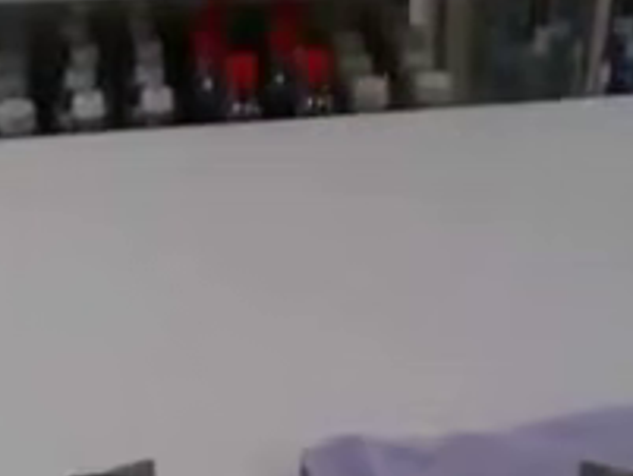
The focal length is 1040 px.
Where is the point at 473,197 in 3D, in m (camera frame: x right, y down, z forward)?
(0.067, -0.018, 0.443)

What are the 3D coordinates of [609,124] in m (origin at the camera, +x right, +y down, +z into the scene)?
(0.142, -0.055, 0.505)

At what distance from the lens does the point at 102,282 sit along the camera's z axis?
1.260 ft

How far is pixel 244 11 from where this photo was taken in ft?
3.746

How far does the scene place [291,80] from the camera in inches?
41.79

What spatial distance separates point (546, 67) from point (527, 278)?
24.86 inches

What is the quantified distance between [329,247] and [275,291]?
36 millimetres

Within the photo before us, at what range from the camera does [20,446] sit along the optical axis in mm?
311

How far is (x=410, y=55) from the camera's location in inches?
44.86

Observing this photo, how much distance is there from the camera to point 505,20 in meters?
1.010

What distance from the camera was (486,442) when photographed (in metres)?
0.317

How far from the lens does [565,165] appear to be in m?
0.470

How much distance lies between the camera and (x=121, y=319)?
14.34 inches

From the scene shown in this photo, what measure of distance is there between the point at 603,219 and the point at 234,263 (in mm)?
155

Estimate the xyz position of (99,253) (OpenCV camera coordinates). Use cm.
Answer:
(-8.3, 0.6, 39.8)
